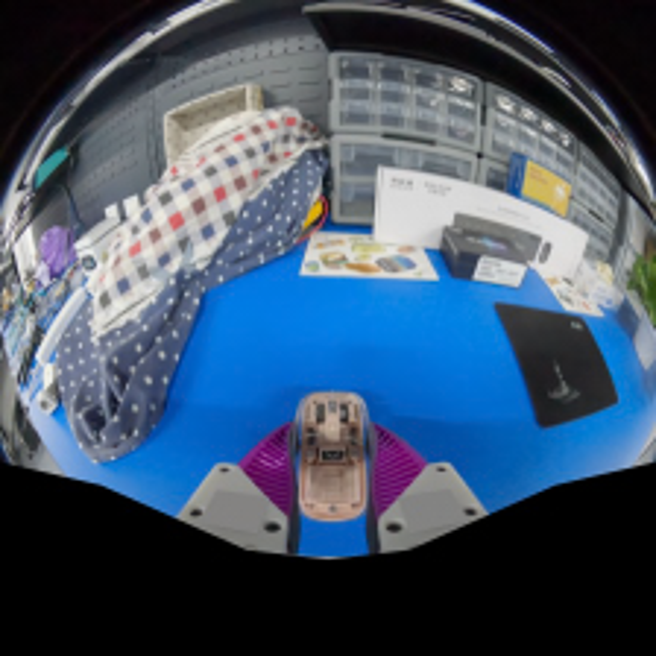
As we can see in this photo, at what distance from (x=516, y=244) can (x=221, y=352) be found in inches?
21.72

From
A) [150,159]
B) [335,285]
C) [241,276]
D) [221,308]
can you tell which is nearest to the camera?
[221,308]

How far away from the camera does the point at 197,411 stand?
0.220 m

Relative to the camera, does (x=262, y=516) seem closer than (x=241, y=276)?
Yes

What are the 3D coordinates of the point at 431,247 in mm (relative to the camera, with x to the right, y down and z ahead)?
(193, -149, 437)

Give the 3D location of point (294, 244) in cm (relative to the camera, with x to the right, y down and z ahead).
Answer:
(-6.2, -15.0, 44.8)

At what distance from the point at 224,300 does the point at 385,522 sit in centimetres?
34.1

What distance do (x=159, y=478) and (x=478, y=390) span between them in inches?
12.88

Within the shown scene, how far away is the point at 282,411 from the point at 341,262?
0.261m

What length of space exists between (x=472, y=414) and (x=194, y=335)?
33.0 cm

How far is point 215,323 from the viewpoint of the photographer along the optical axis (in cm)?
30.9

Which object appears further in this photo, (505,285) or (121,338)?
(505,285)

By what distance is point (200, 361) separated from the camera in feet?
0.871

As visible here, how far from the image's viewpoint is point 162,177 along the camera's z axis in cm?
35.5

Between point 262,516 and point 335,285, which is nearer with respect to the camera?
point 262,516

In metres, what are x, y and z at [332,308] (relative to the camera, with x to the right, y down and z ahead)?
(0.005, -0.023, 0.323)

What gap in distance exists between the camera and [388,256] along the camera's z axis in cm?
41.3

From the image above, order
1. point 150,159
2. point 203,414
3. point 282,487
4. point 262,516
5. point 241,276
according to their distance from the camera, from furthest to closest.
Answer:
point 150,159, point 241,276, point 203,414, point 282,487, point 262,516

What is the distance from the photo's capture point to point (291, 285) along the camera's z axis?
1.184ft

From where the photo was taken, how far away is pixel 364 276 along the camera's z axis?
1.221 ft

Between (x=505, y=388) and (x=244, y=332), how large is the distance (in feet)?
1.018

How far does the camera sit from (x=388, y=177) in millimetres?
359

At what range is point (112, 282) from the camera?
0.248 m
